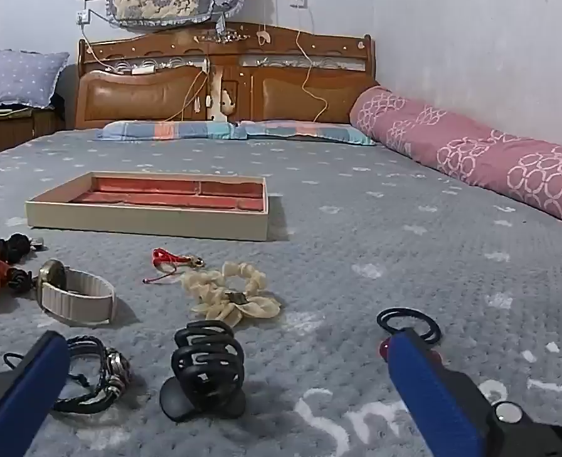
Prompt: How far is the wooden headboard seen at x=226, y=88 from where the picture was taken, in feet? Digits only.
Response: 6.7

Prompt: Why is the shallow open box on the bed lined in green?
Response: The lining of the shallow open box is actually red, not green.

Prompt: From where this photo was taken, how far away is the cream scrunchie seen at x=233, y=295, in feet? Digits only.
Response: 1.0

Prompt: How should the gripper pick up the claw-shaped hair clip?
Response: Grip it gently across its sides so that the curved prongs don't bend or snap.

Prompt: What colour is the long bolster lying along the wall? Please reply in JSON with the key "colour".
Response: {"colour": "pink"}

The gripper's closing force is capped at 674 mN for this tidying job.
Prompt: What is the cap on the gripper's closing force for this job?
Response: The gripper's closing force is capped at 674 mN.

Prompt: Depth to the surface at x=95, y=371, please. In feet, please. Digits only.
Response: 0.7

